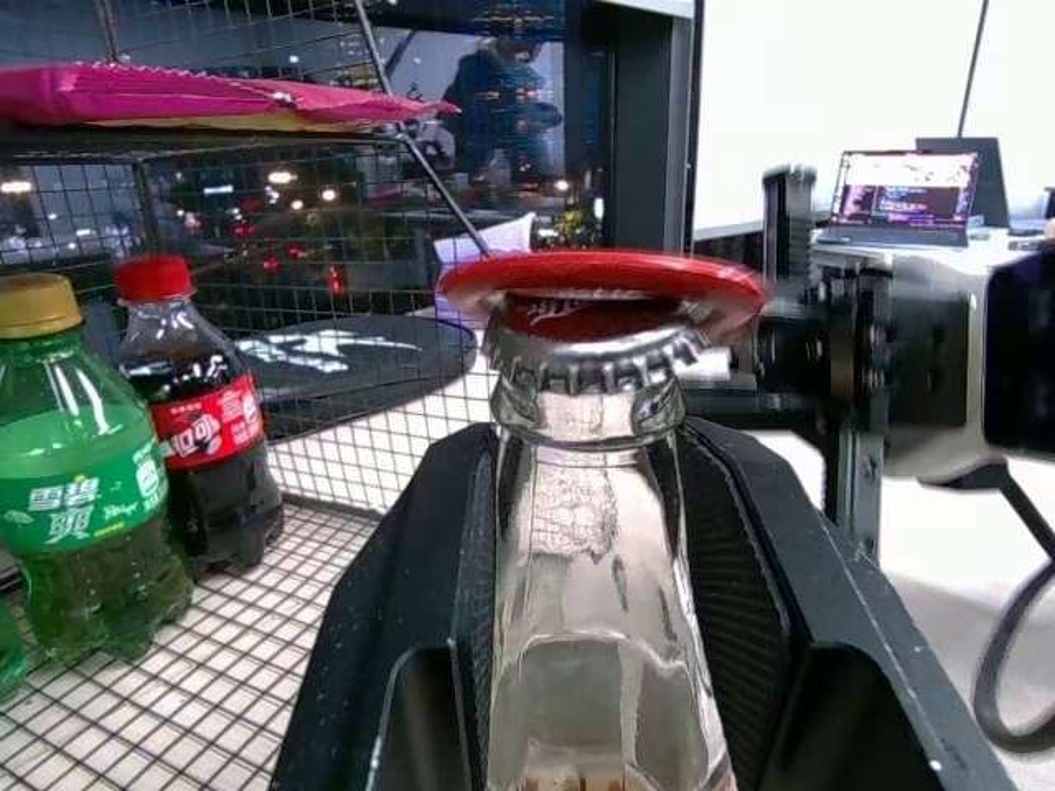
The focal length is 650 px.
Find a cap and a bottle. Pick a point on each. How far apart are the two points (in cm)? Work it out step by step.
Cap: at (152, 279), depth: about 27.7 cm
Bottle: at (83, 473), depth: about 23.5 cm
Difference in the image plane: about 7.9 cm
Depth difference = 27.7 - 23.5 = 4.2 cm
Total distance = sqrt(difference in the image plane^2 + depth difference^2) = sqrt(7.9^2 + 4.2^2) = 8.9 cm
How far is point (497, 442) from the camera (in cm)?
9.2
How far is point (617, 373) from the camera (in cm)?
7.6
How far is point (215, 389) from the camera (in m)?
0.292
